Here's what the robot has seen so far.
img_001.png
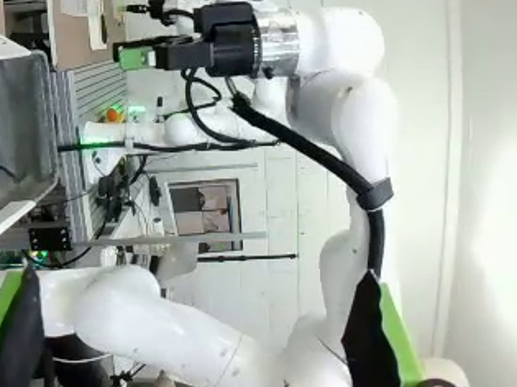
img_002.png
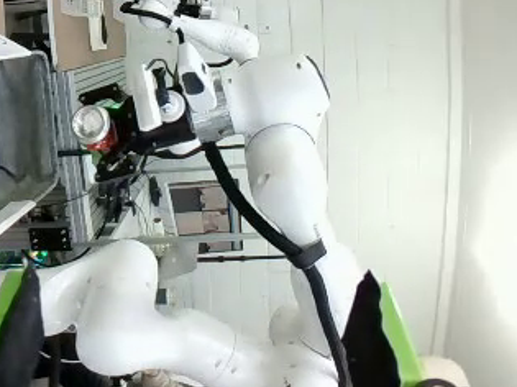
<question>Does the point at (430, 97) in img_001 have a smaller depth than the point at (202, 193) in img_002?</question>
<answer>no</answer>
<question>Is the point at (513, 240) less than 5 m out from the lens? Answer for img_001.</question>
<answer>yes</answer>
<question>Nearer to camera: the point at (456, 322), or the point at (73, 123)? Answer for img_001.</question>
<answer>the point at (73, 123)</answer>
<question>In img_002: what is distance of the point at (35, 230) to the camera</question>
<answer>2.08 m</answer>
